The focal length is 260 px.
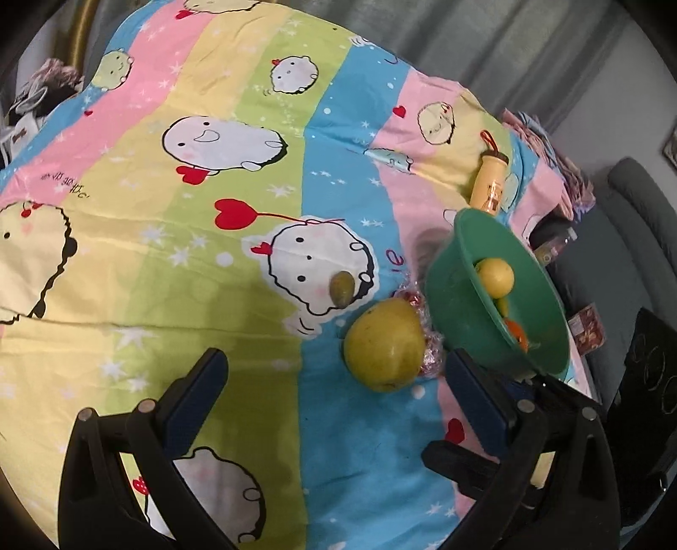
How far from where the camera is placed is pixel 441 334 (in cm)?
21.2

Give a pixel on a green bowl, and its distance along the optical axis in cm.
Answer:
(461, 296), 18.9 cm

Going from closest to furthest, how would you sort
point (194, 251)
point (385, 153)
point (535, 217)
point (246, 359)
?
point (246, 359) → point (194, 251) → point (385, 153) → point (535, 217)

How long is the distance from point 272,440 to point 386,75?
0.526m

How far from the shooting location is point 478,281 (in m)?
0.170

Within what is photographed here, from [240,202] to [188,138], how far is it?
14.0cm

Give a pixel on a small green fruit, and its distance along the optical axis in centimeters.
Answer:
[342, 287], 20.3 centimeters

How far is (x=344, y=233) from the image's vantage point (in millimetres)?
258

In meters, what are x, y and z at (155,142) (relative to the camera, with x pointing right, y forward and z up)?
(-0.217, 0.218, 0.158)

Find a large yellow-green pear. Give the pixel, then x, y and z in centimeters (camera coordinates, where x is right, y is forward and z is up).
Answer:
[384, 345], at (2.6, 14.6, -4.0)

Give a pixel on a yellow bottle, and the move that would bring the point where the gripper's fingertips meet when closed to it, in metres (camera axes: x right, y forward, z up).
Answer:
[491, 182], offset (0.311, 0.311, 0.229)

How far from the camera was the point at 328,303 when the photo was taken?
0.201 metres

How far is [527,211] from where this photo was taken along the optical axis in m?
0.593

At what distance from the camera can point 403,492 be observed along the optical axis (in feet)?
0.421

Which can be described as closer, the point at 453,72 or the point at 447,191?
the point at 447,191

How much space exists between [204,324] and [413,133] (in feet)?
1.463

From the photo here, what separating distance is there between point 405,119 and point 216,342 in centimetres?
44.8

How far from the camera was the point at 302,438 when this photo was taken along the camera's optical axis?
0.439ft

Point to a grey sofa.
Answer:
[635,237]

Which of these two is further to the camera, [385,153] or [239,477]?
[385,153]

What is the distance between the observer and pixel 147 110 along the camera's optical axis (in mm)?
241

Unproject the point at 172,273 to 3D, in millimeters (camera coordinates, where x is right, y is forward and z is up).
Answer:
(-119, 157, 2)
